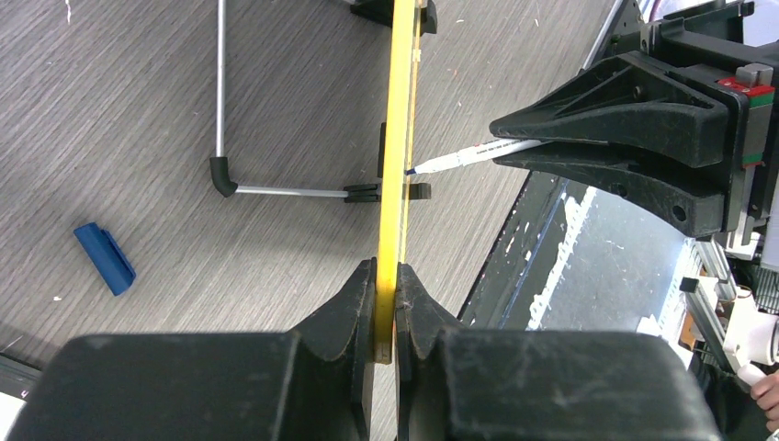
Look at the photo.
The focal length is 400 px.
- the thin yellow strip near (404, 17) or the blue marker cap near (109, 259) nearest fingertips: The thin yellow strip.
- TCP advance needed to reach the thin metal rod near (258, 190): 0.109 m.
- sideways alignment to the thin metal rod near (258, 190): Left: 0.087 m.
